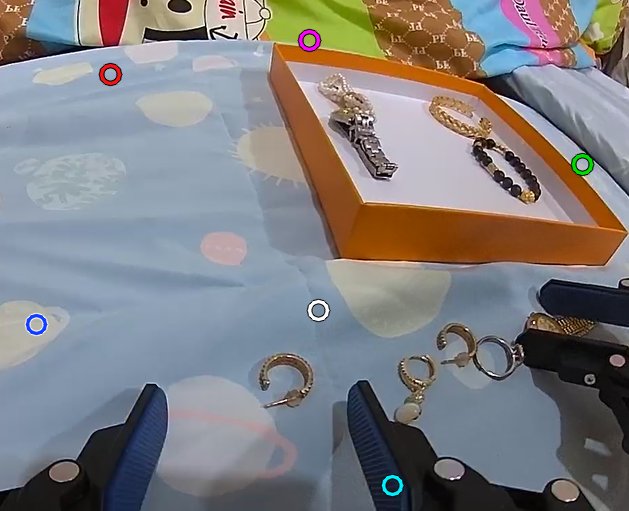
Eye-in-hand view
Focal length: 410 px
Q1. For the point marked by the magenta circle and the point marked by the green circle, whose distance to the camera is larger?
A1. The point marked by the magenta circle

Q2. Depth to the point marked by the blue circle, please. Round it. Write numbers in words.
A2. Twelve centimetres

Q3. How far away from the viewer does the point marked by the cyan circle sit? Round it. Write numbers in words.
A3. Seven centimetres

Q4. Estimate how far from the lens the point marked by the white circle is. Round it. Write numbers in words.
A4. Fifteen centimetres

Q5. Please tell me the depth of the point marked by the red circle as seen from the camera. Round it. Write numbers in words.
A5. Twenty-six centimetres

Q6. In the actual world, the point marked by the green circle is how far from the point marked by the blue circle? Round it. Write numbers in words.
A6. Forty-nine centimetres

